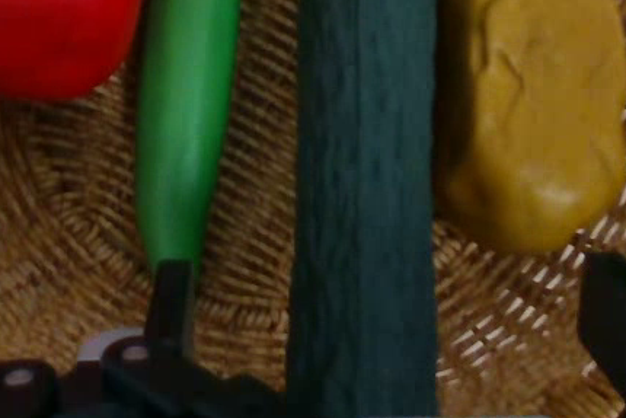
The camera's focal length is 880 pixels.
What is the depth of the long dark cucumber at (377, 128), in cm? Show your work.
Physical size ~ 3.3 cm
Edges: (299, 128), (431, 128)
Size in pixels = 431 - 299 = 132 px
Depth = focal length * physical size / size in pixels = 880 * 3.3 / 132 = 22.0 cm
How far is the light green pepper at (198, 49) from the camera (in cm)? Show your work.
Physical size ~ 2.7 cm
Edges: (144, 41), (235, 55)
Size in pixels = sqrt((235 - 144)**2 + (55 - 41)**2) = 92 px
Depth = focal length * physical size / size in pixels = 880 * 2.7 / 92 = 25.8 cm
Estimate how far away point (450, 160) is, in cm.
24.4
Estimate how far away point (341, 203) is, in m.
0.208
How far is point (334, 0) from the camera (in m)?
0.232
